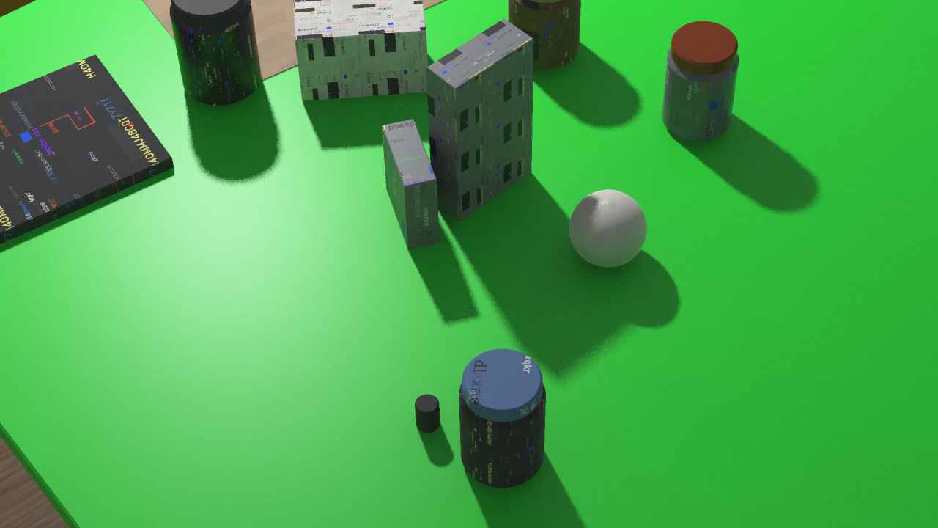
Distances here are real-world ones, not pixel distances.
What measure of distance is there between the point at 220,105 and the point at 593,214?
1.293 feet

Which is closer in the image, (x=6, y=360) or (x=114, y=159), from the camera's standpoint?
(x=6, y=360)

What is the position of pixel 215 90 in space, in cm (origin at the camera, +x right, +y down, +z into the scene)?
(-23.6, -16.1, 166.1)

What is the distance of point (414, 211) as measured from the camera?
1527mm

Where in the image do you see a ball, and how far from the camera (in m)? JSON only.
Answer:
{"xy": [607, 228], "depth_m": 1.498}

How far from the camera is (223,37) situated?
1.615 metres

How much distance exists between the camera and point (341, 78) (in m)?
1.667

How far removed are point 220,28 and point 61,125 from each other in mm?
180

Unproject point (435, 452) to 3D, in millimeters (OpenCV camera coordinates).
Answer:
(-27, 150, 1423)

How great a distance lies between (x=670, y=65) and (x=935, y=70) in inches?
11.21

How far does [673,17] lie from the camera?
175.6 centimetres

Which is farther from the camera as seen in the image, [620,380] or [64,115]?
[64,115]

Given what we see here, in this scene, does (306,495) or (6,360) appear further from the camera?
(6,360)

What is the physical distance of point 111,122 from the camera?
65.14 inches

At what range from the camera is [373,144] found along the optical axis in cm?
164.8

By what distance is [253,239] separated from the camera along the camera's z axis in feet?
5.165

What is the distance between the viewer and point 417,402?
4.660ft

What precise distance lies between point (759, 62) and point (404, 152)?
39.3 centimetres
